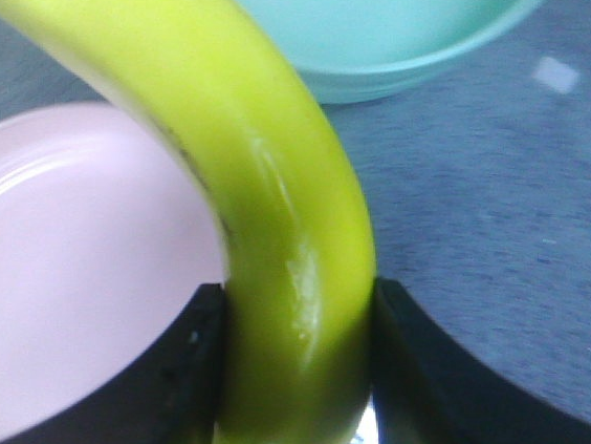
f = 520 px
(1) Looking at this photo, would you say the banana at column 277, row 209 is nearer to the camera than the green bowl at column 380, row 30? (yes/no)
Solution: yes
